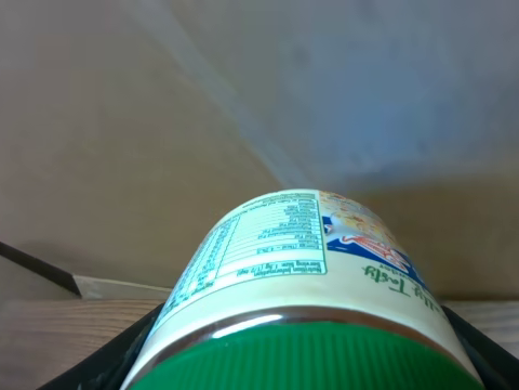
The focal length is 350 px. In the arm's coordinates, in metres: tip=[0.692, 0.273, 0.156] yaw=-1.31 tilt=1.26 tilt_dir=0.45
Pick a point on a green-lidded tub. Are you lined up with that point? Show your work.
Green-lidded tub: pixel (290, 283)
Where the gripper would land if lowered vertically: (308, 322)
Gap right in the image ≈ 0.013 m, ignoring height (the point only appears left of the landing spot because of the viewpoint)
Gap up in the image ≈ -0.008 m, ignoring height (the point only appears above the landing spot because of the viewpoint)
Image right, in the arm's axes = (cos(yaw), sin(yaw)) = (cos(-1.31), sin(-1.31)) = (0.258, -0.966)
Image up, in the arm's axes = (-sin(yaw), cos(yaw)) = (0.966, 0.258)
Move = gap right · image right + gap up · image up = 0.013 · (0.258, -0.966) + (-0.008) · (0.966, 0.258) = (-0.004, -0.015) m
Goal = tip + move = (0.692, 0.273) + (-0.004, -0.015) = (0.688, 0.258) m
Distance to move = √((-0.004)² + (-0.015)²) = 0.016 m
Lined up (within 0.02 m)? 0.016 < 0.02, so yes
